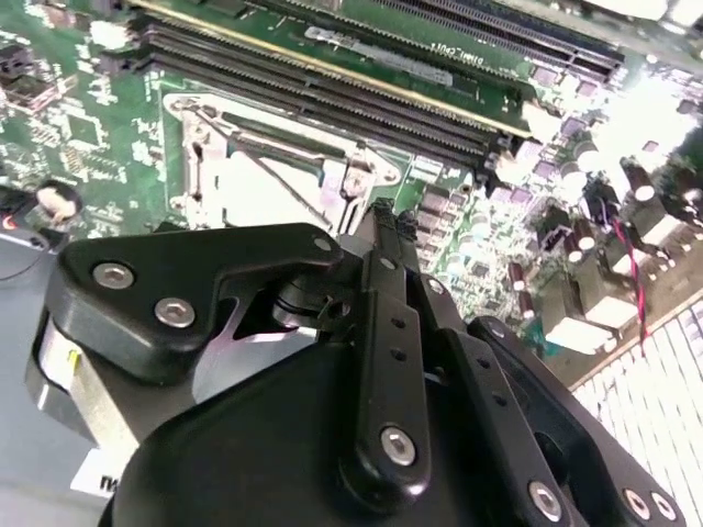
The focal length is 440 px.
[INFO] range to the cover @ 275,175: 187 mm
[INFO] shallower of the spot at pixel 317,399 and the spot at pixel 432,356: the spot at pixel 317,399
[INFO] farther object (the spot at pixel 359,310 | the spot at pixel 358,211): the spot at pixel 358,211
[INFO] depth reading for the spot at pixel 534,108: 135 mm
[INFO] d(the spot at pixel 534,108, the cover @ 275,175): 104 mm
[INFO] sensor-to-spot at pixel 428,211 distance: 187 mm
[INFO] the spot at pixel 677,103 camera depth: 144 mm
